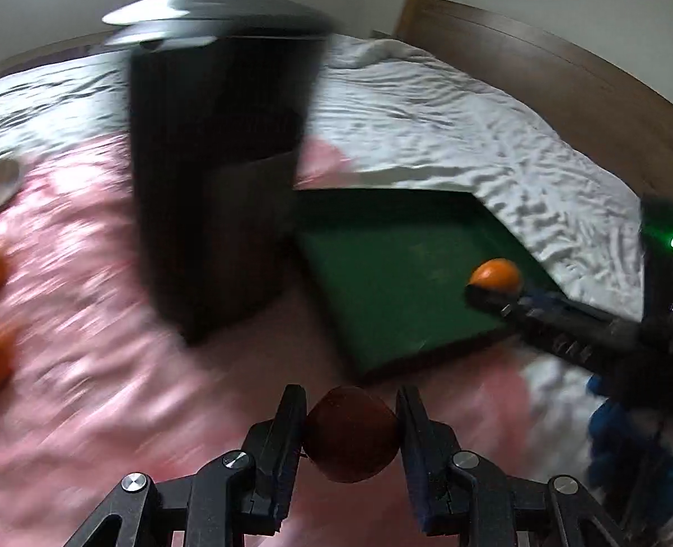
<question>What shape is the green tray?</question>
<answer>Rectangular, with low sides</answer>
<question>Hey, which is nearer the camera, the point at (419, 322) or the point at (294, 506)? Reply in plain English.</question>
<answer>The nearer one is the point at (294, 506).</answer>
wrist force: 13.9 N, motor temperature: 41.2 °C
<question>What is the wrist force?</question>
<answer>The wrist force is 13.9 N.</answer>
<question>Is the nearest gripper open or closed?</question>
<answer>It is closed around an object, with its fingers held apart by it.</answer>
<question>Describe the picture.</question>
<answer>A gripper holds a round dark red object over a rumpled pink cloth on a white sheet, with a green tray, a tall dark object and another gripper near an orange ball-like object.</answer>
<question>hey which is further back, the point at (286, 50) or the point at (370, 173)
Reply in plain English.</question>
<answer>The point at (370, 173) sits farther back.</answer>
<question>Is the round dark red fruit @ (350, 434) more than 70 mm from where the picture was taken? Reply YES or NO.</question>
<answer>YES</answer>
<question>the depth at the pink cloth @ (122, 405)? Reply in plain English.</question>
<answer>The camera is 178 mm from the pink cloth @ (122, 405).</answer>
